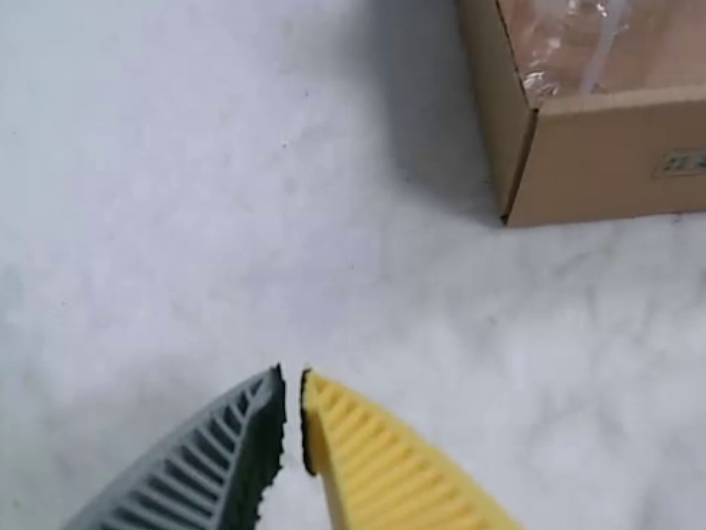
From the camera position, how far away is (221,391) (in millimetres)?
182

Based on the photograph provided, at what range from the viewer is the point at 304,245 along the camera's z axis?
20.5 centimetres

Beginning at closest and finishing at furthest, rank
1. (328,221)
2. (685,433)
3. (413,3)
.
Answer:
1. (685,433)
2. (328,221)
3. (413,3)

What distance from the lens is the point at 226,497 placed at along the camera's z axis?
93 millimetres

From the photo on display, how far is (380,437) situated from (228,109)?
16.0 cm

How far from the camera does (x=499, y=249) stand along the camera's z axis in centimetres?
19.9

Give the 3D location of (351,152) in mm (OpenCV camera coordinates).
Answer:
(-1, -38, 221)

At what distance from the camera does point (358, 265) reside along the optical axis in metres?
0.20

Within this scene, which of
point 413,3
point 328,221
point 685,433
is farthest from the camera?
point 413,3

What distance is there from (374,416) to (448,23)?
0.18 metres

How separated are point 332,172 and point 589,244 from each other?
0.276 feet

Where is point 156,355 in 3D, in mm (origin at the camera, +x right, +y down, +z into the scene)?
(-59, 27, 191)

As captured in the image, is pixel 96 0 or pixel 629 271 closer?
pixel 629 271

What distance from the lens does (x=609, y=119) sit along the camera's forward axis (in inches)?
6.26

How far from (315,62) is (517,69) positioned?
0.09 metres

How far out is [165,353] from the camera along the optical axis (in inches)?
7.54

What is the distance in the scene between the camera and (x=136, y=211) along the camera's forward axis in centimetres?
21.7

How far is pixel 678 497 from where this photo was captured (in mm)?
163

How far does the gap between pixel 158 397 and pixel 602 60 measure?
183mm

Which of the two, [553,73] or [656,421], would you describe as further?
[553,73]

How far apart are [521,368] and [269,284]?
0.08 m

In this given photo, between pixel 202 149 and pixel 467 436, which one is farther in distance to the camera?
pixel 202 149

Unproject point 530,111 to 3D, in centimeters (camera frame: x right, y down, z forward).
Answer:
(4.3, -3.7, 16.0)
